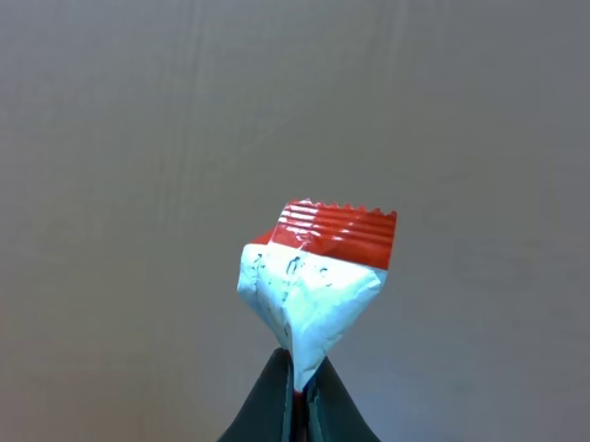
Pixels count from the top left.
The additional distance from the camera to the spot at pixel (51, 36), beyond the spot at pixel (543, 322), is 3.8 cm.
The distance from the camera to the spot at pixel (385, 392) is 21.5 cm.
In camera coordinates, the spot at pixel (98, 65) has a depth of 22.3 cm.
